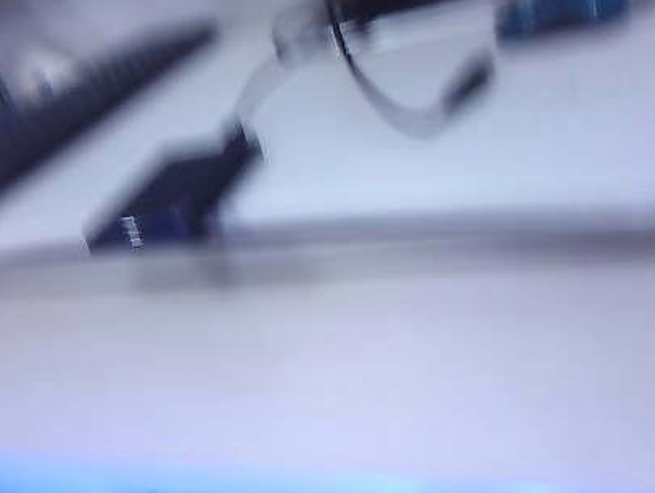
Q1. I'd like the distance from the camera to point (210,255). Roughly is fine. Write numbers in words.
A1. Fifty centimetres.

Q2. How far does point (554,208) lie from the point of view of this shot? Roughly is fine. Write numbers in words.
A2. Thirty-six centimetres.

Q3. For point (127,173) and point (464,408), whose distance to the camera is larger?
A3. Point (127,173).

